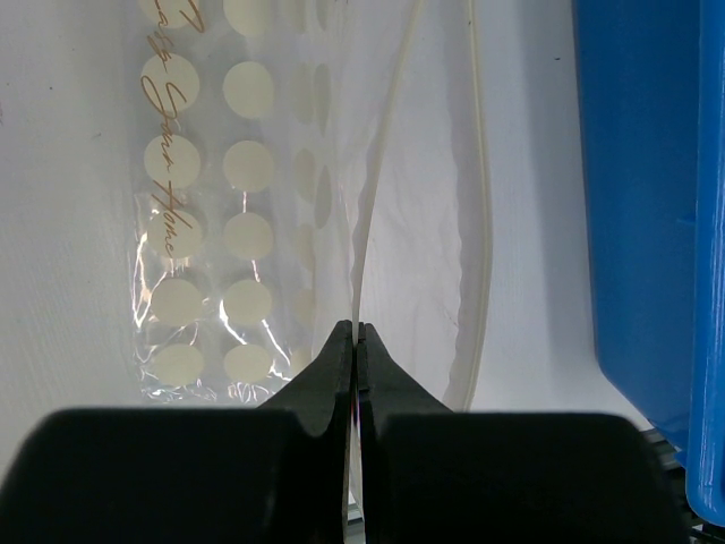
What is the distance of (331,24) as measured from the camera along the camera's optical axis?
24.9cm

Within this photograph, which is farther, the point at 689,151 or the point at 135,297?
the point at 135,297

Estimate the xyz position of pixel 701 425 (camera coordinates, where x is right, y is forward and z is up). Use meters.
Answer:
(0.181, 0.234, -0.080)

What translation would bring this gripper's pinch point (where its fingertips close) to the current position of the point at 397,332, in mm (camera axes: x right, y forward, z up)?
(25, 168, -21)

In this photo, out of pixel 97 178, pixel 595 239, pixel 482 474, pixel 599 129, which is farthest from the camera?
pixel 595 239

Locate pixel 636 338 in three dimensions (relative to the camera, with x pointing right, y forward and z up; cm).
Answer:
(17.9, 28.8, -4.1)

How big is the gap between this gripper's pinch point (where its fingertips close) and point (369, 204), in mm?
150

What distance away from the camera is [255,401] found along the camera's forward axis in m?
0.294

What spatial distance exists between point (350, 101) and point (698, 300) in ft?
0.698

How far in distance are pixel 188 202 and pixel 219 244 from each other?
1.17 inches

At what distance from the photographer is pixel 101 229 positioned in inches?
10.12

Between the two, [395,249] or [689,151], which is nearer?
[689,151]

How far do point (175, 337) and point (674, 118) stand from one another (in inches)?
11.73

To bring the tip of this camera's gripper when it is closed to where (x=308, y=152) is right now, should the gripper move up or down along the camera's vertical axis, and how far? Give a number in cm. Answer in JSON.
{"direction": "up", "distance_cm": 9.3}

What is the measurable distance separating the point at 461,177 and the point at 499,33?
9.0 cm

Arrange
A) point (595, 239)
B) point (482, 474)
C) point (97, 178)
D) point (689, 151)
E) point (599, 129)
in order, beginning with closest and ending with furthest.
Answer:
point (482, 474), point (689, 151), point (97, 178), point (599, 129), point (595, 239)

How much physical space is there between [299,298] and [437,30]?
186mm

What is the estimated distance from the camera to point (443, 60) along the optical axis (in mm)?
270

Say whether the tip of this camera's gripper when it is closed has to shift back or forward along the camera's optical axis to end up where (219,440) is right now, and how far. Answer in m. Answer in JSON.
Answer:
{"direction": "back", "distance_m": 0.117}

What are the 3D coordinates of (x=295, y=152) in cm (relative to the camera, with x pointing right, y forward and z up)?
(-4.1, 26.2, 7.3)

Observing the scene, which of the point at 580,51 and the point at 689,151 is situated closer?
the point at 689,151

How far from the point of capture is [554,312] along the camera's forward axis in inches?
13.37

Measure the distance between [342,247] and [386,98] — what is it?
9.6 cm

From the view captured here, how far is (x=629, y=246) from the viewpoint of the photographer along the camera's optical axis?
0.892 feet

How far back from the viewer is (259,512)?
0.095 feet

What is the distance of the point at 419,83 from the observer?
271mm

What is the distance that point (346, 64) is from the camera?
25.6 centimetres
